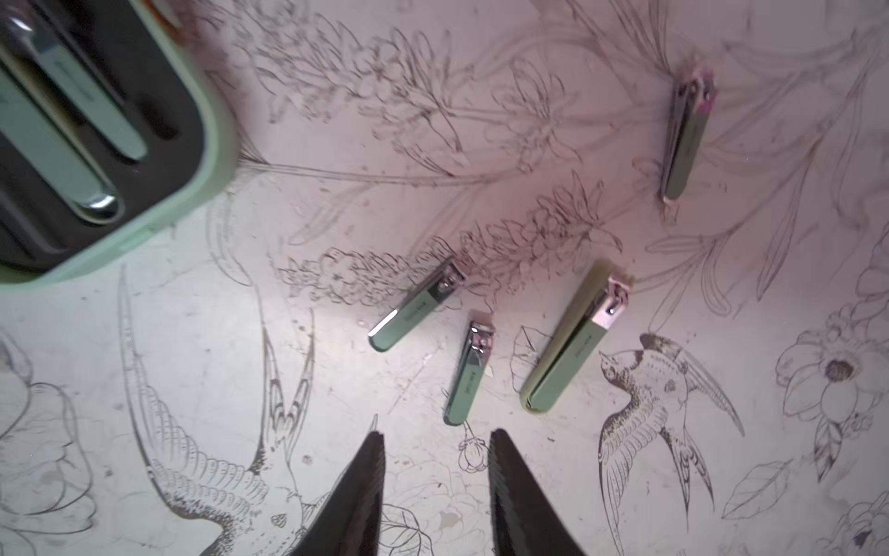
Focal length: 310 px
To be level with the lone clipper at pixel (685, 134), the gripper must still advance 10.0 cm.
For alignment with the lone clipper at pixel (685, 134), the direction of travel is right.
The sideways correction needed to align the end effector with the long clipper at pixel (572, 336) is 6.9 cm right.
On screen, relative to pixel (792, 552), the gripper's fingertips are higher.
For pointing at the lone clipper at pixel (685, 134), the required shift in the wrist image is up.
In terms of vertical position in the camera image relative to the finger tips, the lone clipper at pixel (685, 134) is further up.
